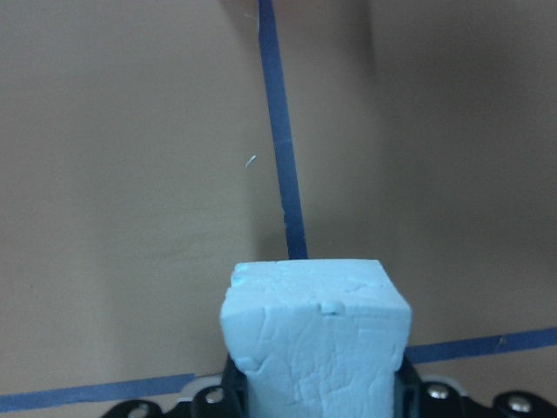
[request] farther from camera: point 492,30 or point 366,333? Answer in a sentence.
[reply] Of the two, point 492,30 and point 366,333, the farther is point 492,30.
[request] What is the depth value of point 536,310? Answer in a sentence.
[reply] The estimated depth of point 536,310 from the camera is 0.230 m.
[request] Could you estimate how far point 104,323 is from the camera? Answer in a sentence.
[reply] The camera sees point 104,323 at a depth of 0.234 m.
[request] Compute the depth of point 211,60 in camera coordinates. Answer in a sentence.
[reply] Point 211,60 appears at a camera distance of 0.220 m.
[request] Any idea how far point 278,156 is from point 193,382? Answer in a sentence.
[reply] The actual distance between point 278,156 and point 193,382 is close to 0.140 m.
[request] Distance of point 492,30 relative to point 211,60? Answer in a sentence.
[reply] The distance of point 211,60 from point 492,30 is about 0.153 m.
[request] Quick check: how far is point 366,333 from point 104,323? Answer in a sentence.
[reply] The distance separating point 366,333 and point 104,323 is roughly 0.166 m.
